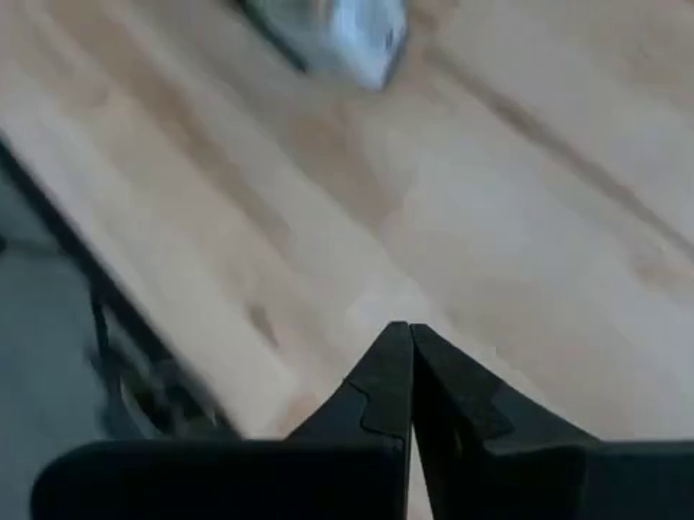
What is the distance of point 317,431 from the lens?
59mm

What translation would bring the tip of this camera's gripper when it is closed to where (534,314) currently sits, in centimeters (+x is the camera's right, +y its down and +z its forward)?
(7.6, 0.7, 11.5)

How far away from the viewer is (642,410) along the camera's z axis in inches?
8.04

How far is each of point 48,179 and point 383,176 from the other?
0.873 feet

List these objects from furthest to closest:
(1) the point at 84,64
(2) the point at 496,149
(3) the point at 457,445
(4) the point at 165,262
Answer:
(1) the point at 84,64
(4) the point at 165,262
(2) the point at 496,149
(3) the point at 457,445

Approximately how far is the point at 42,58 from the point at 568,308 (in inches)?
16.31

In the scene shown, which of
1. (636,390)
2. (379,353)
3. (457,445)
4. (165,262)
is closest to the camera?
(457,445)

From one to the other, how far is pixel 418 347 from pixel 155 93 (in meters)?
0.305

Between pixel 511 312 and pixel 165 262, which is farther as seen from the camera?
pixel 165 262

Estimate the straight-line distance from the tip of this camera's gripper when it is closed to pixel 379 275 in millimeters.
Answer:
147

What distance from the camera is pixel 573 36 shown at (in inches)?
8.82

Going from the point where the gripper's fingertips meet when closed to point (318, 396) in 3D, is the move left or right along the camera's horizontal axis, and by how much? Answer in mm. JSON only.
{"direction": "left", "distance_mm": 31}

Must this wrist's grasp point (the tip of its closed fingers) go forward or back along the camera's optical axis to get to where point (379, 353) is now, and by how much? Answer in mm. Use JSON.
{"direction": "back", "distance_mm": 22}

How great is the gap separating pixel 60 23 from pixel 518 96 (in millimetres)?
347

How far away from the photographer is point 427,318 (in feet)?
0.801

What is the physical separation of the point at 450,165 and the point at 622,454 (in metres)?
0.223

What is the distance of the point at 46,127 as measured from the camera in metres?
0.363

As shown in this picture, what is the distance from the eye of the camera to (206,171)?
0.304 m

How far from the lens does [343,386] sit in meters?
0.073

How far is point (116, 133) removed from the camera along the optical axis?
1.100 feet

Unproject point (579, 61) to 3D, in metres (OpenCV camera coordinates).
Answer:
(0.113, -0.097, 0.222)

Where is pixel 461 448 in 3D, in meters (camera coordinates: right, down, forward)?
(0.016, 0.026, 0.063)

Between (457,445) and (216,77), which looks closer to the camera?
(457,445)

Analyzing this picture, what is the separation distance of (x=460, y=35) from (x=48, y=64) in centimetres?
31.5

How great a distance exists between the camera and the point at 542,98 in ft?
0.748

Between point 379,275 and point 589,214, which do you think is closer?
point 589,214

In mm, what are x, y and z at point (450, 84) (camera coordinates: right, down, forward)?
(55, -93, 246)
